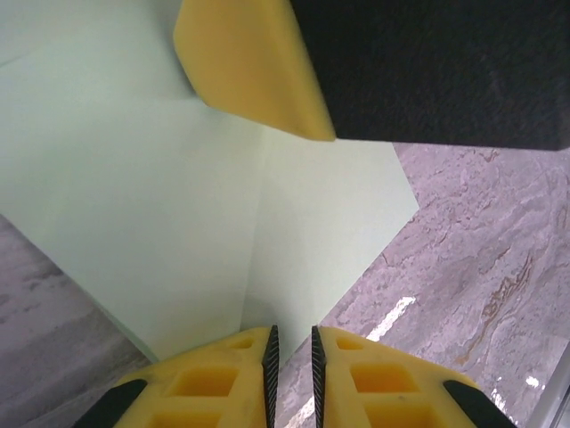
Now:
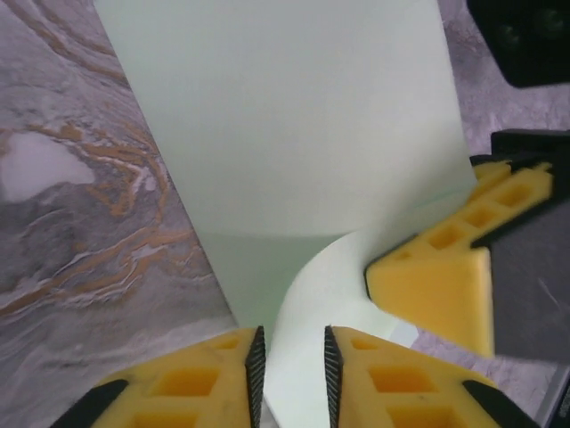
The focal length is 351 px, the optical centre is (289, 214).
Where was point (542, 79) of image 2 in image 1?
moved
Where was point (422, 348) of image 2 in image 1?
[427, 230]
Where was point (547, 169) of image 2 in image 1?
out of view
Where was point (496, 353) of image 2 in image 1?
moved
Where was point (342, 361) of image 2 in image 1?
on the gripper
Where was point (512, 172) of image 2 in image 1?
out of view
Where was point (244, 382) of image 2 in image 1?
on the gripper
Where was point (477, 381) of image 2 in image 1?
on the gripper
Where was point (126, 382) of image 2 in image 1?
on the gripper
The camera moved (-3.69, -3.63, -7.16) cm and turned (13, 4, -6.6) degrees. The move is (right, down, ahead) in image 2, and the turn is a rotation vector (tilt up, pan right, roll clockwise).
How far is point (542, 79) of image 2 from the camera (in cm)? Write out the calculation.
Match in image 1: it moved, so can't triangulate
Depth by eye ≈ 11.4 cm
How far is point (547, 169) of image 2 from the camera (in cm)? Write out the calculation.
Match in image 1: out of view, so can't triangulate
Depth by eye ≈ 10.5 cm
